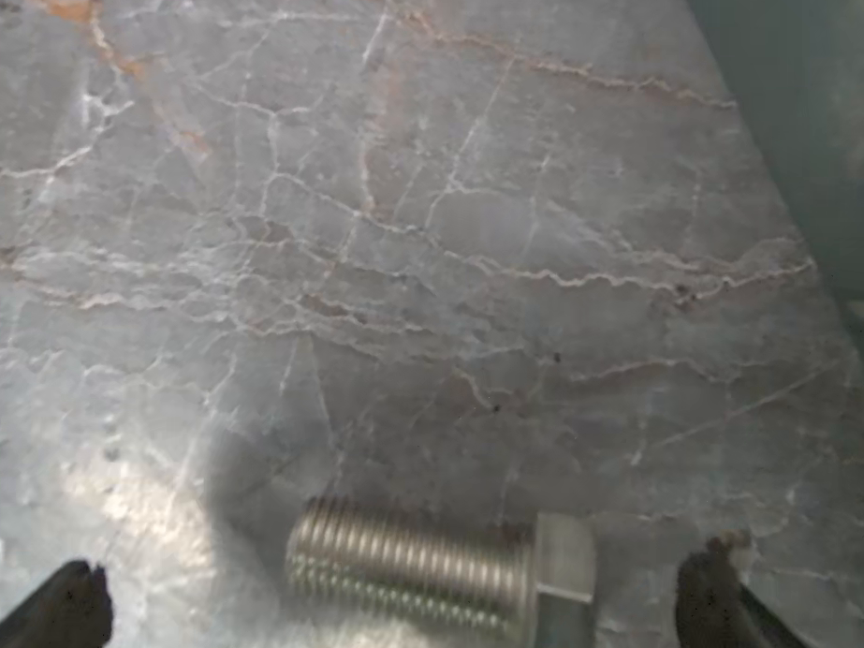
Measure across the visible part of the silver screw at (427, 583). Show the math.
True size ≈ 5.5 cm
Endpoints: (284, 561), (597, 610)
Apparent size = sqrt((597 - 284)^2 + (610 - 561)^2) = 317 px
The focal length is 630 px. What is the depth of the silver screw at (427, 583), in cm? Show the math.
Depth = focal length * true size / apparent size = 630 * 5.5 / 317 = 10.9 cm
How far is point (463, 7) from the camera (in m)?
0.12
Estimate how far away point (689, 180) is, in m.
0.12
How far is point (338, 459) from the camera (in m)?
0.12
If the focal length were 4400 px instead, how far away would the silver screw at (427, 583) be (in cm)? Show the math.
Depth = focal length * true size / apparent size = 4400 * 5.5 / 317 = 76.3 cm
